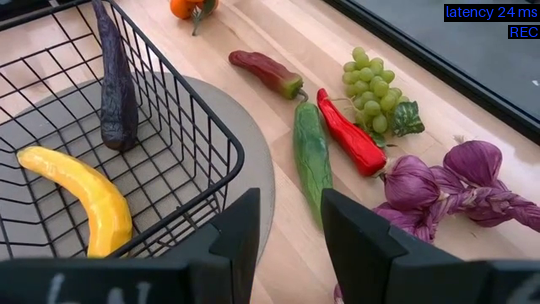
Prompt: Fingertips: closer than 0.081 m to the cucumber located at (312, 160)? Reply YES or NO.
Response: NO.

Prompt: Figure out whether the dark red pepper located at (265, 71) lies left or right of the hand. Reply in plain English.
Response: The answer is left.

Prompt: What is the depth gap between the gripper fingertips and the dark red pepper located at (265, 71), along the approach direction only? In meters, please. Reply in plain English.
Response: Around 0.300 m forward.

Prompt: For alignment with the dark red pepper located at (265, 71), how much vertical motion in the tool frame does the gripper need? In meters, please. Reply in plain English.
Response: Estimate: 0.025 m up.

